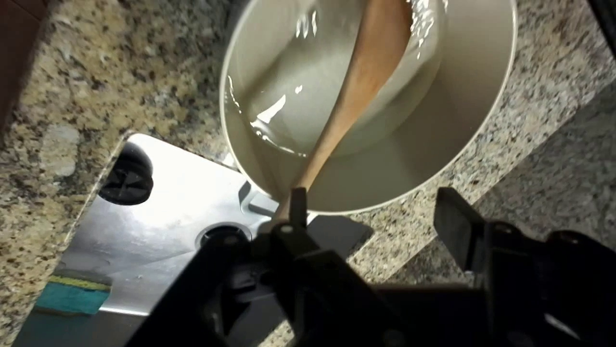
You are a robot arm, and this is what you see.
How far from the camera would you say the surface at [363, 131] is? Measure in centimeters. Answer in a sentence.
The surface at [363, 131] appears at a camera distance of 41.6 centimeters.
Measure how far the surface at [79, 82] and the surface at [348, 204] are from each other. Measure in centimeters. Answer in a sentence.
The direct distance between the surface at [79, 82] and the surface at [348, 204] works out to 27.6 centimeters.
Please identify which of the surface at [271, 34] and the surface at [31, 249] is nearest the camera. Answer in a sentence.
Between the surface at [271, 34] and the surface at [31, 249], the one closer to the camera is the surface at [271, 34].
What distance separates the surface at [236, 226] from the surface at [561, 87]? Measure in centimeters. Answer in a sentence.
The straight-line distance between the surface at [236, 226] and the surface at [561, 87] is 59.1 centimeters.
